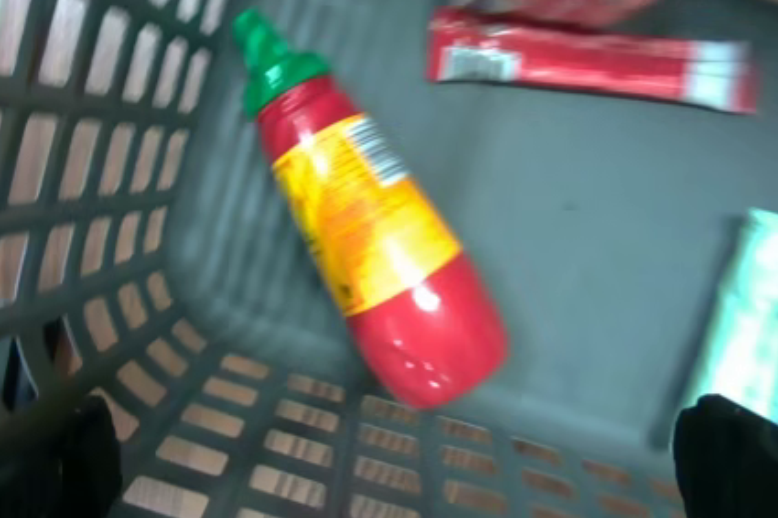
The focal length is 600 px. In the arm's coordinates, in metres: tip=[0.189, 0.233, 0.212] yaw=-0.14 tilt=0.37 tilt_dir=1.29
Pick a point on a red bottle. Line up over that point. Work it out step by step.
Red bottle: pixel (410, 297)
Spot straight below the gripper: (384, 274)
Offset right in the picture ≈ 0.009 m
Offset up in the picture ≈ -0.010 m
Picture right, in the arm's axes = (cos(yaw), sin(yaw)) = (cos(-0.14), sin(-0.14)) = (0.990, -0.140)
Picture up, in the arm's axes = (-sin(yaw), cos(yaw)) = (0.140, 0.990)
Move = offset right × picture right + offset up × picture up = 0.009 × (0.990, -0.140) + (-0.010) × (0.140, 0.990) = (0.008, -0.011) m
Goal = tip + move = (0.189, 0.233) + (0.008, -0.011) = (0.197, 0.222) m
Distance to move = √(0.008² + (-0.011)²) = 0.014 m
Already lined up (within 0.02 m)? 0.014 < 0.02, so yes
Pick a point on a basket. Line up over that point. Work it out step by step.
Basket: pixel (94, 125)
Spot straight below the gripper: (384, 274)
Offset right in the picture ≈ -0.096 m
Offset up in the picture ≈ 0.054 m
Picture right, in the arm's axes = (cos(yaw), sin(yaw)) = (cos(-0.14), sin(-0.14)) = (0.990, -0.140)
Picture up, in the arm's axes = (-sin(yaw), cos(yaw)) = (0.140, 0.990)
Move = offset right × picture right + offset up × picture up = -0.096 × (0.990, -0.140) + 0.054 × (0.140, 0.990) = (-0.087, 0.067) m
Goal = tip + move = (0.189, 0.233) + (-0.087, 0.067) = (0.102, 0.300) m
Distance to move = √((-0.087)² + 0.067²) = 0.110 m
Already lined up (within 0.02 m)? 0.110 ≥ 0.02, so no
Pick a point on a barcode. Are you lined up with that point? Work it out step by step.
Barcode: pixel (365, 138)
Spot straight below the gripper: (384, 274)
Offset right in the picture ≈ -0.008 m
Offset up in the picture ≈ 0.052 m
Picture right, in the arm's axes = (cos(yaw), sin(yaw)) = (cos(-0.14), sin(-0.14)) = (0.990, -0.140)
Picture up, in the arm's axes = (-sin(yaw), cos(yaw)) = (0.140, 0.990)
Move = offset right × picture right + offset up × picture up = -0.008 × (0.990, -0.140) + 0.052 × (0.140, 0.990) = (-0.001, 0.053) m
Goal = tip + move = (0.189, 0.233) + (-0.001, 0.053) = (0.188, 0.286) m
Distance to move = √((-0.001)² + 0.053²) = 0.053 m
Lined up (within 0.02 m)? 0.053 ≥ 0.02, so no
